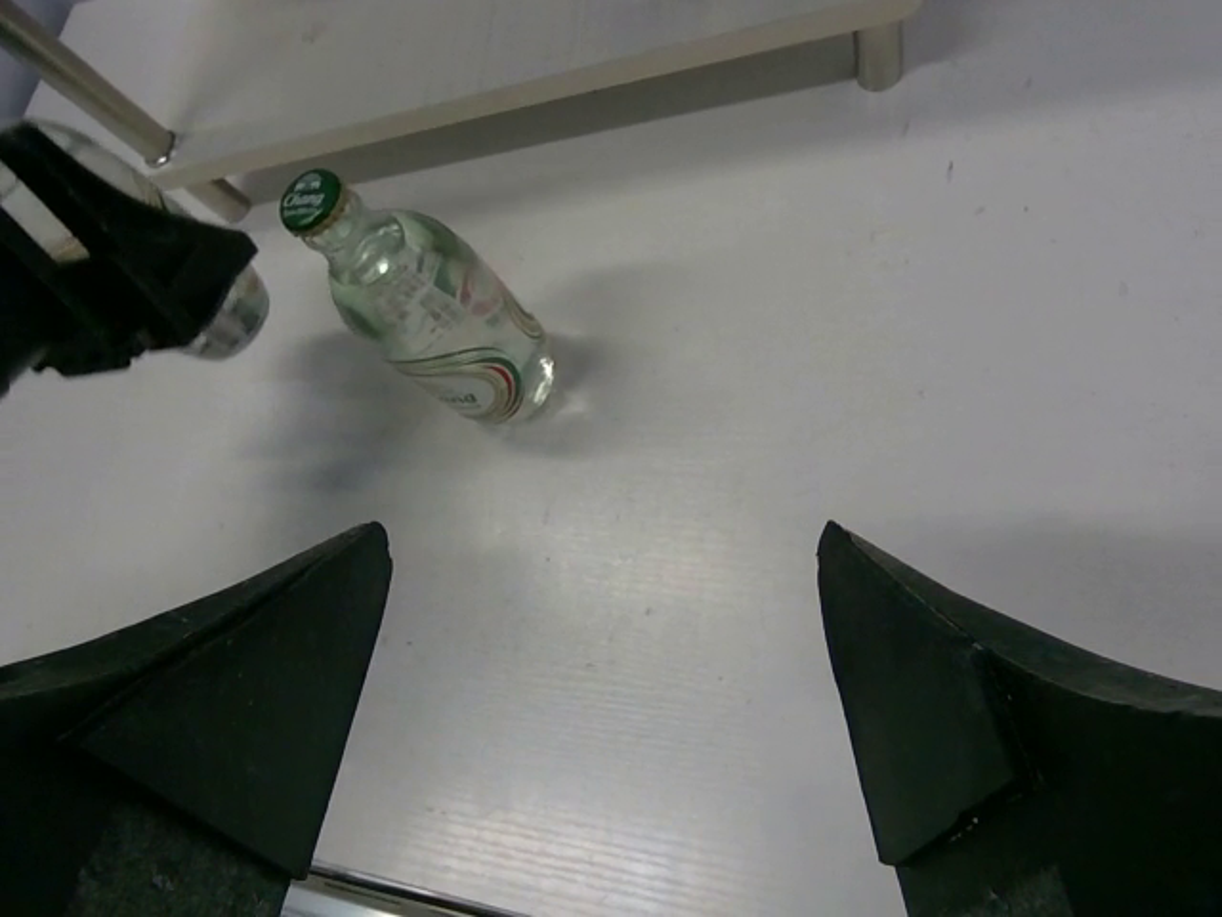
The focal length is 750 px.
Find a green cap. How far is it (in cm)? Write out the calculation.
Pixel: (312, 199)
Edge pixels: (289, 228), (332, 174)
Size in pixels = sqrt((332 - 289)**2 + (228 - 174)**2) = 69 px
Real size ~ 2.5 cm
Distance = focal length * real size / size in pixels = 750 * 2.5 / 69 = 27.2 cm
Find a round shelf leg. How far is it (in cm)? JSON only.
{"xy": [881, 46], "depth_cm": 38.1}
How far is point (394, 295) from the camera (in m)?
0.304
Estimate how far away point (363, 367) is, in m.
0.466
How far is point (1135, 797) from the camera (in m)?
0.056
